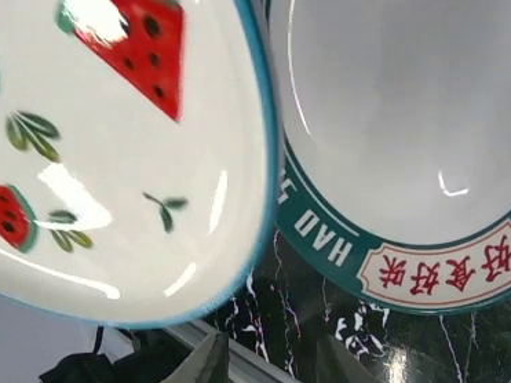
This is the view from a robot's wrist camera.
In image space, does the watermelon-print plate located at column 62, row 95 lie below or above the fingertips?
The watermelon-print plate located at column 62, row 95 appears above the fingertips in the photo.

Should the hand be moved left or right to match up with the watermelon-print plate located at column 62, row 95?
Confirmed: left.

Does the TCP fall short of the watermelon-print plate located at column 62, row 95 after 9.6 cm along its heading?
No.

